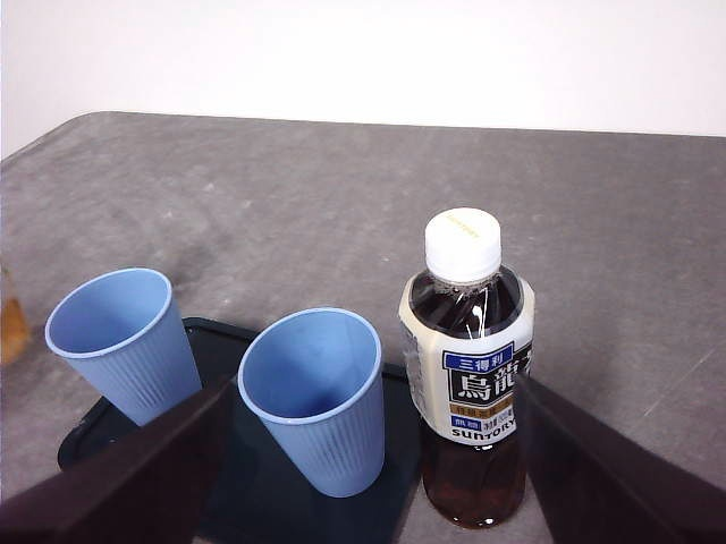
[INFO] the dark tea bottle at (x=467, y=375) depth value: 218mm.
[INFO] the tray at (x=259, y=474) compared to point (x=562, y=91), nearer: The tray at (x=259, y=474).
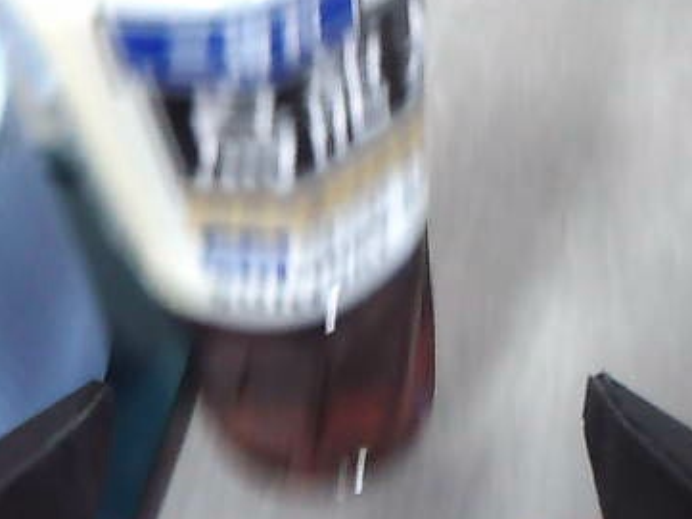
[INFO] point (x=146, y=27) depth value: 95mm.
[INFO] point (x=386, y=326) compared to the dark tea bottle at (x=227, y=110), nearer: The dark tea bottle at (x=227, y=110).
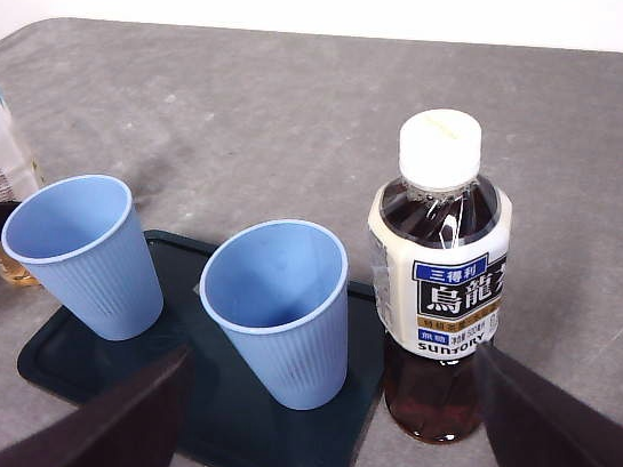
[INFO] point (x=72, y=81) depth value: 734mm.
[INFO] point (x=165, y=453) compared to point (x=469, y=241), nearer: Point (x=165, y=453).
